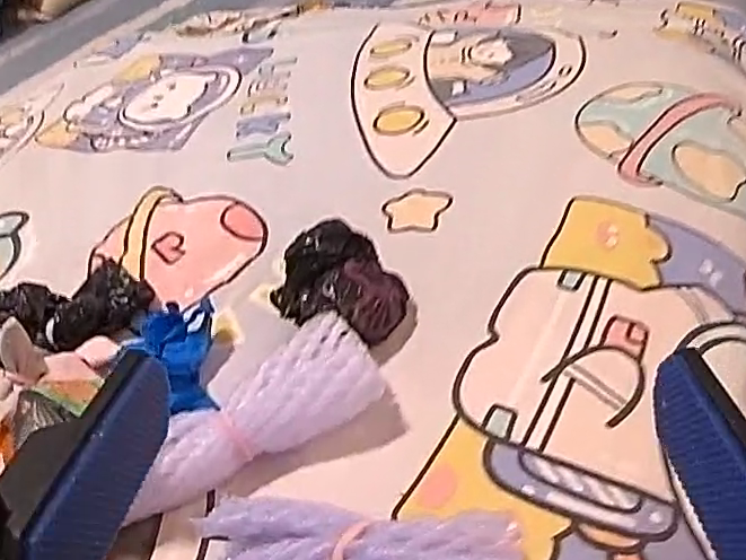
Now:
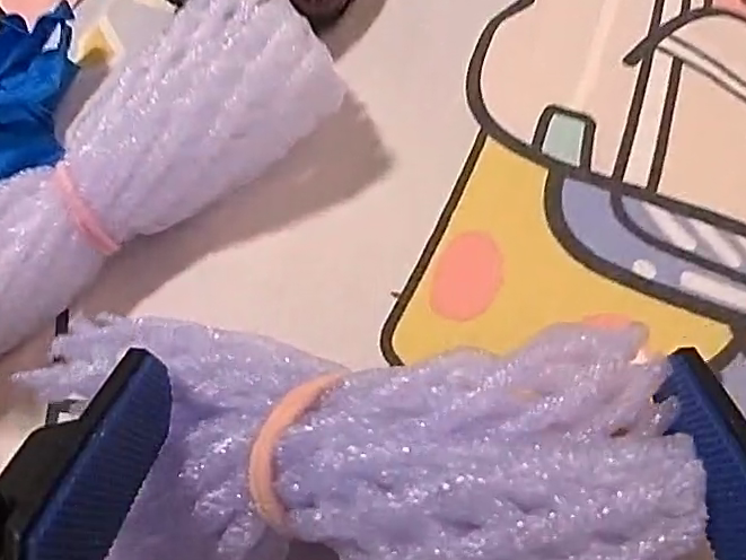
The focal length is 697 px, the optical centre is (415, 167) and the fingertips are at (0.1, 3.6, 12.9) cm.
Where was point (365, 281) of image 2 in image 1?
[386, 486]
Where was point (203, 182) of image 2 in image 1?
[305, 430]
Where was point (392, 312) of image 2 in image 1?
[399, 501]
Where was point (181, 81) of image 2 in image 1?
[299, 379]
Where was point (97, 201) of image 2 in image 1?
[246, 433]
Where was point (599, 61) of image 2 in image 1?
[527, 379]
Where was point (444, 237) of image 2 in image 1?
[429, 469]
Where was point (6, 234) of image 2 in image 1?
[193, 442]
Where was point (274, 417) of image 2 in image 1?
[344, 537]
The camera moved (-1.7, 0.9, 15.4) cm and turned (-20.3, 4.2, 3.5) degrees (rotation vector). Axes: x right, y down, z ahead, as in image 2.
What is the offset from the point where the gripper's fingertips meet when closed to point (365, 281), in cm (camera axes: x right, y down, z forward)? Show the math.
In image 1: (386, 486)
Lens distortion: too large to triangulate
Estimated depth: about 15.3 cm
Right of the camera = (x - centre x) * depth / focal length = (365 - 415) * 15.3 / 697 = -1.1 cm
Down from the camera = (y - centre y) * depth / focal length = (281 - 167) * 15.3 / 697 = 2.5 cm
From the fingertips = (right, down, depth) - fingertips = (-1.1, 2.5, 15.3) - (0.1, 3.6, 12.9) = (-1.2, -1.1, 2.4) cm
If I closed now, would that point be between the fingertips? no
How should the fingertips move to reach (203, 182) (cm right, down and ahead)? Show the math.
In image 1: (305, 430)
Lens distortion: large, but it mostly cancels out here
Without the rotation = (305, 430) rotated by (20.3, -4.2, -3.5) degrees = (269, 181)
Shift in x = 269 - 203 = 66 px
Pixels from centre = 269 - 415 = -146 px
Depth = (focal length * move right - pixels from centre * move ahead) / shift = (697 * (-1.7) - (-146) * 15.4) / 66 = (-1184.9 - (-2248.4)) / 66 = 1063.5 / 66 = 16.1 cm
Right of the camera: about -5.1 cm
Down from the camera: about 0.4 cm
From the fingertips = (right, down, depth) - fingertips = (-5.1, 0.4, 16.1) - (0.1, 3.6, 12.9) = (-5.2, -3.2, 3.2) cm
If I closed now, would that point be between the fingertips? no
